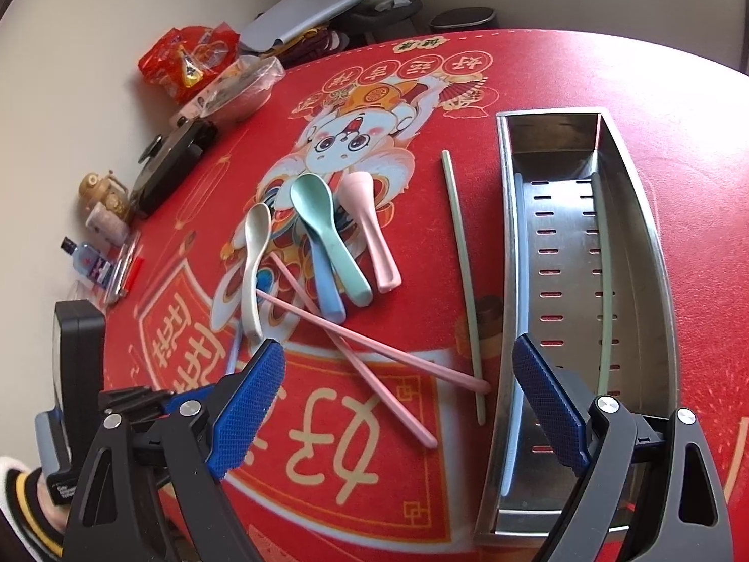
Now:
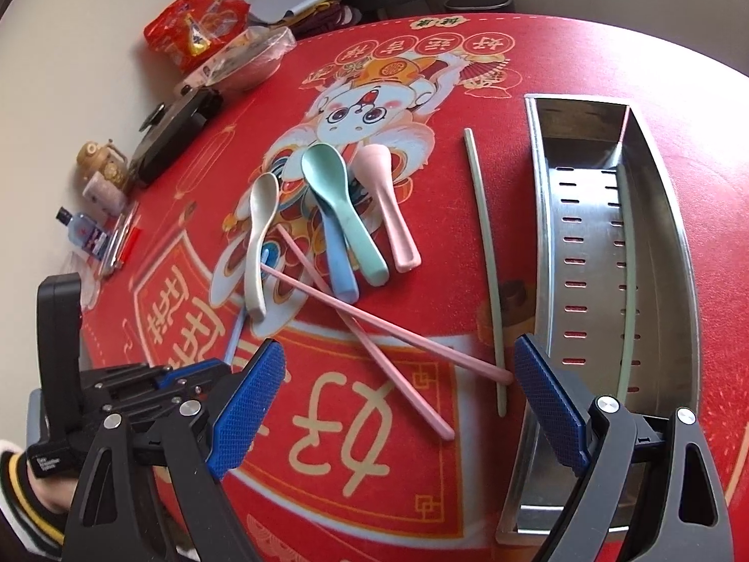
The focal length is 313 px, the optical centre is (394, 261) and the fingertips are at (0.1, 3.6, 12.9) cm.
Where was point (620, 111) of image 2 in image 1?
[593, 119]
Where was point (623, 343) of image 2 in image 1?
[601, 349]
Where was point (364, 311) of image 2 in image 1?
[351, 330]
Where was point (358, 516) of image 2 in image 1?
[351, 523]
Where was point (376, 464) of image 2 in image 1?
[365, 473]
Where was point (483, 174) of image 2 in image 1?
[460, 194]
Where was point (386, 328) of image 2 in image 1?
[371, 346]
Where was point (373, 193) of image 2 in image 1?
[357, 219]
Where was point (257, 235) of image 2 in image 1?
[252, 263]
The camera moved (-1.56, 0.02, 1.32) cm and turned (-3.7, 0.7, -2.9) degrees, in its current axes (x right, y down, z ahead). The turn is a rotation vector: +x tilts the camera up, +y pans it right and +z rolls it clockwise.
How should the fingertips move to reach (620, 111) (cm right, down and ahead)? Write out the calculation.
Match in image 1: (593, 119)
Lens distortion: too large to triangulate
Depth: about 17.6 cm
Right of the camera: about 17.7 cm
Down from the camera: about -11.8 cm
Offset = (right, down, depth) - fingertips = (17.7, -11.8, 17.6) - (0.1, 3.6, 12.9) = (17.6, -15.4, 4.7) cm
Between the fingers? no
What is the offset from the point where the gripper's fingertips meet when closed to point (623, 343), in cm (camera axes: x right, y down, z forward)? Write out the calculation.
Match in image 1: (601, 349)
Lens distortion: too large to triangulate
Depth: about 14.0 cm
Right of the camera: about 13.2 cm
Down from the camera: about 4.8 cm
Offset = (right, down, depth) - fingertips = (13.2, 4.8, 14.0) - (0.1, 3.6, 12.9) = (13.1, 1.2, 1.1) cm
Between the fingers? no
